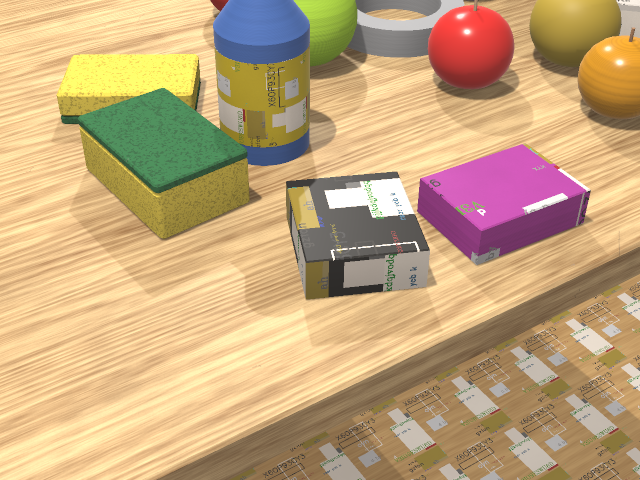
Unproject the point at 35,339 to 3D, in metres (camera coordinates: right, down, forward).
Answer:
(-0.153, 0.054, 0.496)

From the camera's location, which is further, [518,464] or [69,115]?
[518,464]

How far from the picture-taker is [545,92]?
71.5 cm

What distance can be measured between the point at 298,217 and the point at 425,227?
8.9 cm

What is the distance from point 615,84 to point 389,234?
233 millimetres

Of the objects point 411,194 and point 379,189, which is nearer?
point 379,189

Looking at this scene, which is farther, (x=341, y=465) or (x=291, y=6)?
(x=341, y=465)

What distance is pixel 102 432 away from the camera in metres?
0.446

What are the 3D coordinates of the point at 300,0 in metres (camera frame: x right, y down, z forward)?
(-0.015, -0.179, 0.690)

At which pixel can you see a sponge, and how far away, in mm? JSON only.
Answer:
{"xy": [165, 161], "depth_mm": 560}

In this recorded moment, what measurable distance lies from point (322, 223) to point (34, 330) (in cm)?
17.0

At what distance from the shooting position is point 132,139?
57.9cm

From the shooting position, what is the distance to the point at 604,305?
75.89 inches

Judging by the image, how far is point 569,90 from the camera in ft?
2.354

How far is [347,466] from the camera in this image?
1596 mm

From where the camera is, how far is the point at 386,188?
1.840ft

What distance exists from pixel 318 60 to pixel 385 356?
309 mm

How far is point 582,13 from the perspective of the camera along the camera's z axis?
27.61 inches
